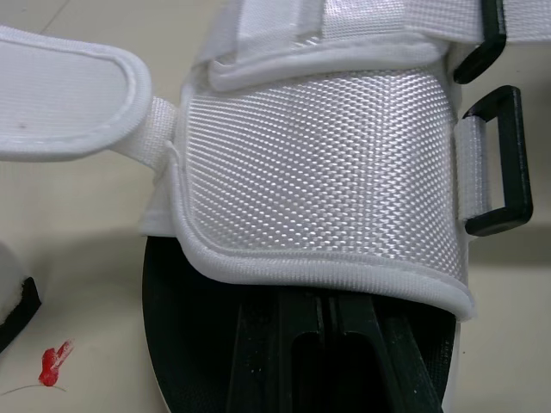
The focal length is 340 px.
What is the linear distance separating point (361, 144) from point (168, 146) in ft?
0.168

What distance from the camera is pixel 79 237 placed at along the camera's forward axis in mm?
132

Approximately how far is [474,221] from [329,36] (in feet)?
0.173

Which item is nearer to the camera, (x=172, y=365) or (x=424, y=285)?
(x=424, y=285)

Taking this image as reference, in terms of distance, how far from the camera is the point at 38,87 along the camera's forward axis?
89 millimetres

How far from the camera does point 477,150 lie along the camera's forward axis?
0.076 metres

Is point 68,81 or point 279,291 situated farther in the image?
point 68,81

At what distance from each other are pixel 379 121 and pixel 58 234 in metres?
0.131

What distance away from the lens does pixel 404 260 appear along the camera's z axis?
0.213ft

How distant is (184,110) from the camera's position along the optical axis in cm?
9.3

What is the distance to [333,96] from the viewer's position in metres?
0.075

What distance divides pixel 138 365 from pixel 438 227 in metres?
0.094

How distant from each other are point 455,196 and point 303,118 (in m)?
0.040

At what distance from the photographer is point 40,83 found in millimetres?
90

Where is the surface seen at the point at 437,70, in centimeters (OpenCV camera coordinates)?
(3.8, -3.2, 7.8)

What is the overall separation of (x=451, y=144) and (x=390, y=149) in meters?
0.020

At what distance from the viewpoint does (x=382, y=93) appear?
7.4cm

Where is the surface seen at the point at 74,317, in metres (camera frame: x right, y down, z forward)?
(-0.070, 0.039, 0.117)

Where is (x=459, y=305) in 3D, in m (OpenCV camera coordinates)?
(0.040, 0.021, 0.072)

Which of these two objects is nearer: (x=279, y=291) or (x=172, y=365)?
(x=279, y=291)

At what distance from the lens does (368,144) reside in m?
0.071
